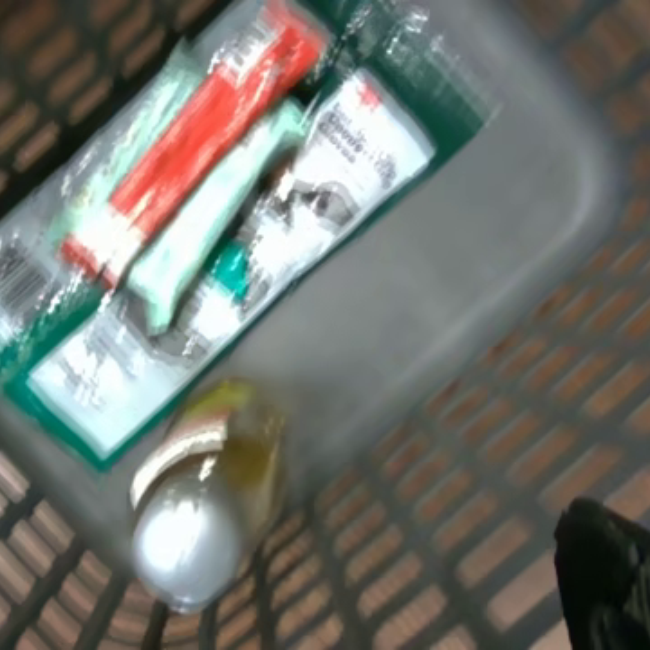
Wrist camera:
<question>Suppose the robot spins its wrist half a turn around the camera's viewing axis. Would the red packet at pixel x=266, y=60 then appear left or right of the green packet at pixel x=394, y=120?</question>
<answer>Right</answer>
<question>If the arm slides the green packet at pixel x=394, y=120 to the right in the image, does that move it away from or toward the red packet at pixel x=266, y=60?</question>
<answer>Away from</answer>
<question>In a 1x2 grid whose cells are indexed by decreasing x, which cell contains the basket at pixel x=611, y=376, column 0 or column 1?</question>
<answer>Column 0</answer>
